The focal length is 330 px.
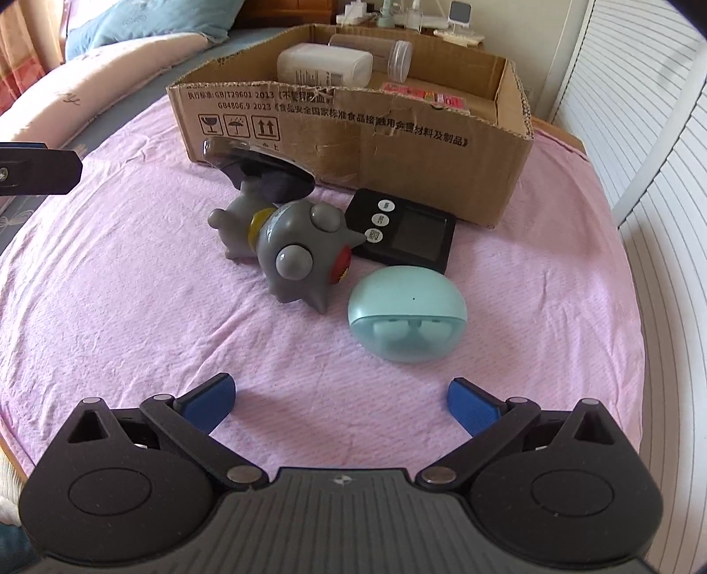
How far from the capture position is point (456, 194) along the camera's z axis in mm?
189

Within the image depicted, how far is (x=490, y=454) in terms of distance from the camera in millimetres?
62

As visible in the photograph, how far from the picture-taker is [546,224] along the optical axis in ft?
0.711

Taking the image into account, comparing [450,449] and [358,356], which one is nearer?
[450,449]

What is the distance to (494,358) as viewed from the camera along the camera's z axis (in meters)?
0.160

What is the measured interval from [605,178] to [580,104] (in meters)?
0.365

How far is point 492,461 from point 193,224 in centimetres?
21.8

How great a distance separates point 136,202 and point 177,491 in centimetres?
25.2

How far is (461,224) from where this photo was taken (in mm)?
209

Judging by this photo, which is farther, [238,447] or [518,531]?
[238,447]

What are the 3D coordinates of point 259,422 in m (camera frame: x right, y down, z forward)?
(-0.039, 0.055, 0.142)

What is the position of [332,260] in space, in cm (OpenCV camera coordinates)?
(-0.5, -2.1, 16.1)

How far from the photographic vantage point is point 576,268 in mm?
195

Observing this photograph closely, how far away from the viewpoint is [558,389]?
0.490ft

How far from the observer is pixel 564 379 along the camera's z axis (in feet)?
0.498

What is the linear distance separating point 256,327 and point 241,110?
14.4 cm

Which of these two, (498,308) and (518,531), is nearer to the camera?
(518,531)

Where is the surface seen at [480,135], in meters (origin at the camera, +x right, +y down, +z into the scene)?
(0.073, -0.090, 0.150)

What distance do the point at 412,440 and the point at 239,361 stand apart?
3.60 inches

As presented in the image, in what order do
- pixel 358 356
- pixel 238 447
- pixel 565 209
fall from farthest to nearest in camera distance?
pixel 565 209 → pixel 358 356 → pixel 238 447

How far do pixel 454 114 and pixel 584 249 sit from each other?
15.3cm

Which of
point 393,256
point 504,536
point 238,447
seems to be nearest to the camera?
point 504,536

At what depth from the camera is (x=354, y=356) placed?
160 millimetres
